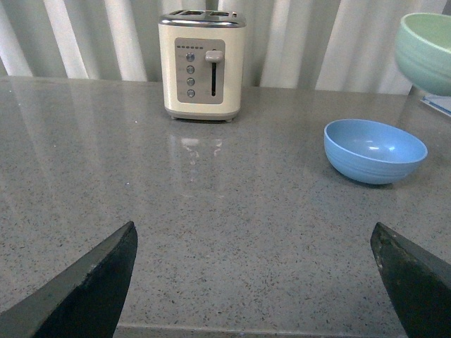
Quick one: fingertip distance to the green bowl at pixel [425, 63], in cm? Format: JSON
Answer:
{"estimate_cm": 30.5}
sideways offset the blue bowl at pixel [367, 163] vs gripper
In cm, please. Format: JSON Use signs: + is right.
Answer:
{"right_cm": 16.5}
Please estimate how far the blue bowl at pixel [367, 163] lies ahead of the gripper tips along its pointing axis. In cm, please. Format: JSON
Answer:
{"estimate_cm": 22.4}
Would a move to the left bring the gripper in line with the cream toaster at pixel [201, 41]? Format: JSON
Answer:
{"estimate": true}
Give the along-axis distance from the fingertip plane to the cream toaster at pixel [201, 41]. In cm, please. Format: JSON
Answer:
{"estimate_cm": 42.3}
